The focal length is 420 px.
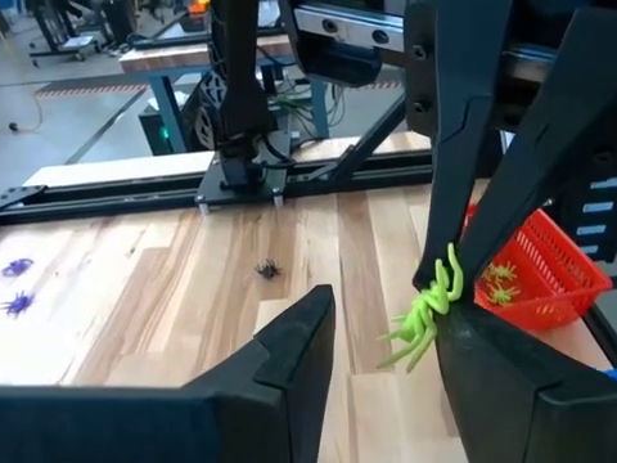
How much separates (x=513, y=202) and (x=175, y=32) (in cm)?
191.5

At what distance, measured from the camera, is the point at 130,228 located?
0.613 meters

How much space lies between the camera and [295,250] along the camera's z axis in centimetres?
52.2

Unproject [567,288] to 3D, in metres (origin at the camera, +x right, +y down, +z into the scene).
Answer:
(0.252, 0.056, 0.378)

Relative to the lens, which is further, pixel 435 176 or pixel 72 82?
pixel 72 82

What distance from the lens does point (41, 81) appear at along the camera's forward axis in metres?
4.603

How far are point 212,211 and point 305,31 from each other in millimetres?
482

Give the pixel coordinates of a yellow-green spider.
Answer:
[424,313]

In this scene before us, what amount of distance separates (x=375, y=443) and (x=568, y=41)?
0.990 ft

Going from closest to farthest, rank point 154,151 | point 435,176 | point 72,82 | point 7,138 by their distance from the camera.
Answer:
point 435,176 → point 154,151 → point 7,138 → point 72,82

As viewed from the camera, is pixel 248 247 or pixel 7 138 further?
pixel 7 138

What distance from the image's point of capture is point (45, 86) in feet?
14.913

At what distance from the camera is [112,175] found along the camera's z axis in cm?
74.0

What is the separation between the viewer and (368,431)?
0.321 metres

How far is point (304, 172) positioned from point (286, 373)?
1.980 ft

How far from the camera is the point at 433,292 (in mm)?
98

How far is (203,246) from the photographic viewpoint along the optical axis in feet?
1.816

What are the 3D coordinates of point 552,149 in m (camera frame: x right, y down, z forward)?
(0.059, -0.020, 0.095)
